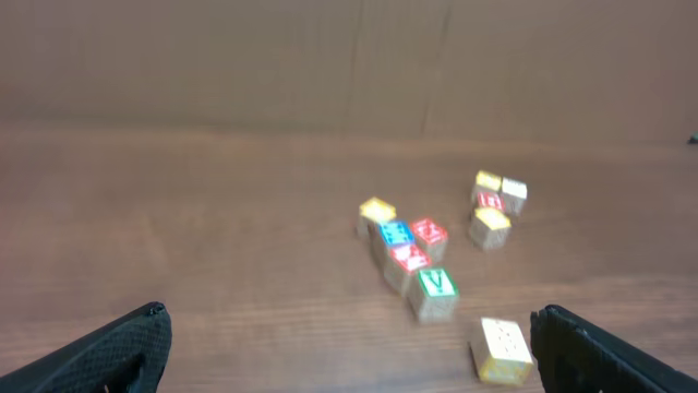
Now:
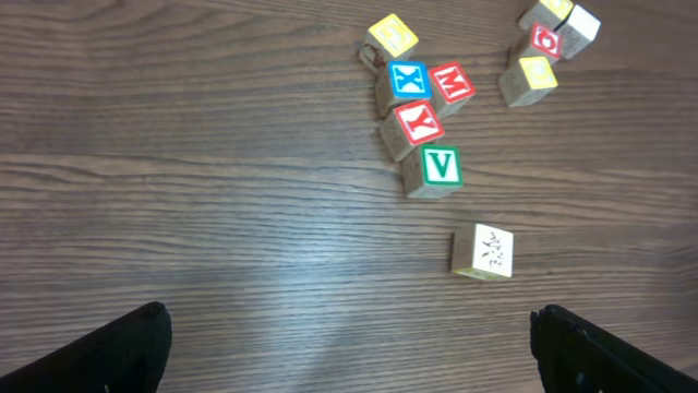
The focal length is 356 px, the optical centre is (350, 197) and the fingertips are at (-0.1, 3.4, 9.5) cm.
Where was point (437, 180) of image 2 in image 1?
[437, 295]
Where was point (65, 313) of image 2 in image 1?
out of view
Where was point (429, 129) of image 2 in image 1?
[419, 259]
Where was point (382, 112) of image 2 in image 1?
[381, 261]
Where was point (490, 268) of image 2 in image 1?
[508, 354]
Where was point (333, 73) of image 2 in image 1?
[339, 246]
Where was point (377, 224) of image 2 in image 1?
[397, 343]
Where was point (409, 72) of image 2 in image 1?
[394, 227]
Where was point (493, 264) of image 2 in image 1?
[509, 349]
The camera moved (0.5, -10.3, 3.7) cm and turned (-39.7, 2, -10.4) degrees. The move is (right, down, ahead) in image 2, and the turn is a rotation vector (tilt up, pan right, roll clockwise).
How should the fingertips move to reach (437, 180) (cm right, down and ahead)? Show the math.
Same point in image 1: (437, 295)
Lens distortion: small
Corrected for the turn = (437, 295) rotated by (39.7, -2, 10.4) degrees = (431, 52)
Parallax in y = 52 − 180 = -128 px
Pixels from centre = 52 − 197 = -145 px
Depth = (focal length × move down − pixels from centre × move ahead) ÷ parallax = (356 × (-10.3) − (-145) × 3.7) ÷ (-128) = (-3666.8 − (-536.5)) ÷ (-128) = -3130.3 ÷ (-128) = 24.5 cm
Right of the camera = (x − centre x) × depth ÷ focal length = (437 − 350) × 24.5 ÷ 356 = 6.0 cm
Down from the camera = (y − centre y) × depth ÷ focal length = (180 − 197) × 24.5 ÷ 356 = -1.2 cm
Offset = (right, down, depth) − fingertips = (6.0, -1.2, 24.5) − (-0.1, 3.4, 9.5) = (6.1, -4.6, 15.0) cm
If I closed now, would that point be between the fingertips? no
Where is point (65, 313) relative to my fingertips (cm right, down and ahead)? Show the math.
Same point in image 1: out of view, so can't triangulate
Estimated depth ≈ 18.9 cm
Right of the camera ≈ -15.3 cm
Down from the camera ≈ 6.3 cm
Offset = (right, down, depth) − fingertips = (-15.3, 6.3, 18.9) − (-0.1, 3.4, 9.5) = (-15.2, 2.9, 9.4) cm
If I closed now, would that point be between the fingertips? no
